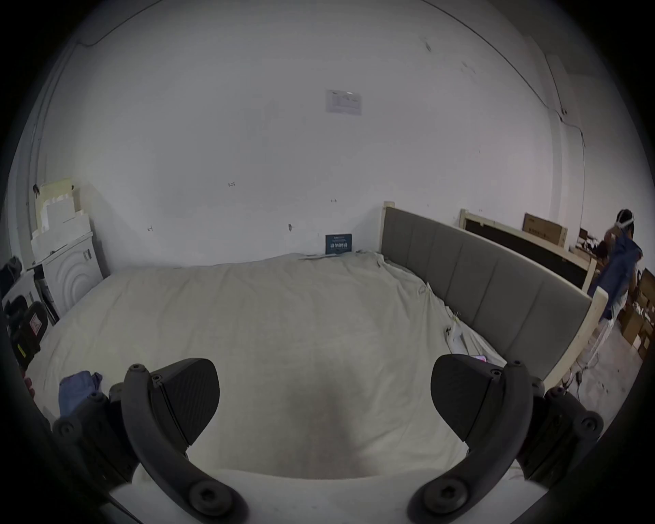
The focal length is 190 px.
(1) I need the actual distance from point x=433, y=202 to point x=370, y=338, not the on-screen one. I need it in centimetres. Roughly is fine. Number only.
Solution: 122
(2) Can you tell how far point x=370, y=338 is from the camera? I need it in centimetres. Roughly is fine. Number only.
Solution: 55
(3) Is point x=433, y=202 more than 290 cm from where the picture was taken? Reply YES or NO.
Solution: NO
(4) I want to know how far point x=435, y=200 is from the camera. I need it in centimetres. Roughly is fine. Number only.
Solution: 130
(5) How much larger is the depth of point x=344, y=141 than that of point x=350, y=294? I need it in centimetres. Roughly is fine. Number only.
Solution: 25
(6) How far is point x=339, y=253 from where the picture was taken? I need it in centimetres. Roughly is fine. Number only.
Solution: 129
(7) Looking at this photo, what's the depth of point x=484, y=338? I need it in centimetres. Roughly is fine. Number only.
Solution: 45
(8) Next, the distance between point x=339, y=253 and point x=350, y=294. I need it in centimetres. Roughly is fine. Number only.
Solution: 56
